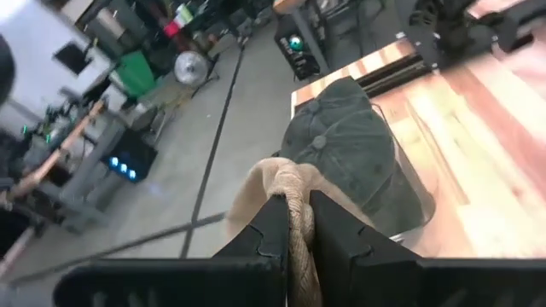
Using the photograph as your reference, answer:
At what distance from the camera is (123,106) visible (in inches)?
152.51

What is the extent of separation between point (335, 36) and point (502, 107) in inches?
92.58

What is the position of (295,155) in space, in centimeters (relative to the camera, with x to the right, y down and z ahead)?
(2.7, -0.1, 35.9)

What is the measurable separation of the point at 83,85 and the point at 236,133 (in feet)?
7.33

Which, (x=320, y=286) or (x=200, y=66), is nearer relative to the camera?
(x=320, y=286)

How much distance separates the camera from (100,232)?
285.8cm

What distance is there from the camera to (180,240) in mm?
2026

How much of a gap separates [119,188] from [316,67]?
2706 mm

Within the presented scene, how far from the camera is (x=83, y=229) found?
3.14 metres

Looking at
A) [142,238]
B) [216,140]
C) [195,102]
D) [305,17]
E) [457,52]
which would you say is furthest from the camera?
[195,102]

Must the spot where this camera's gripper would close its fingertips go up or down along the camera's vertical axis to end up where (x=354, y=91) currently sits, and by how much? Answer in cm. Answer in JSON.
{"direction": "up", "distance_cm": 11.2}

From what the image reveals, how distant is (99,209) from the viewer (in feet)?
10.13

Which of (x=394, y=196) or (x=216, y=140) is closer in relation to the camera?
(x=394, y=196)

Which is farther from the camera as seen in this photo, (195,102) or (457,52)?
(195,102)

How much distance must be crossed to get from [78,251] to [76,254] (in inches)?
1.38

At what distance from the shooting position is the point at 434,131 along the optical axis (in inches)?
19.11

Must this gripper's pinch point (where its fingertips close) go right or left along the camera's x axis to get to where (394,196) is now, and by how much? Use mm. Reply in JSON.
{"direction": "right", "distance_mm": 147}

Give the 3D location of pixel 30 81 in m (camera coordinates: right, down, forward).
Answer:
(-2.673, -0.817, 2.987)

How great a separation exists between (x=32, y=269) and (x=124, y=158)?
5.853ft

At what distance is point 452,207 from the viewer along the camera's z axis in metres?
0.39

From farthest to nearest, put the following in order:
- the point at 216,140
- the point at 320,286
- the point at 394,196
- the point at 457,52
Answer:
1. the point at 216,140
2. the point at 457,52
3. the point at 394,196
4. the point at 320,286

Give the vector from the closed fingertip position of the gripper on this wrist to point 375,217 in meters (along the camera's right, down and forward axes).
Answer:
(0.122, 0.061, 0.250)

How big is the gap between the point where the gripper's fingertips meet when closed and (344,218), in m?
0.03

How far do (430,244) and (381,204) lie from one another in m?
0.10

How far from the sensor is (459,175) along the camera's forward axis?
41.3cm

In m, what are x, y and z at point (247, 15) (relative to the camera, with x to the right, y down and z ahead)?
(-0.379, -1.978, 3.872)

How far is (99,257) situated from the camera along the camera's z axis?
8.268 feet
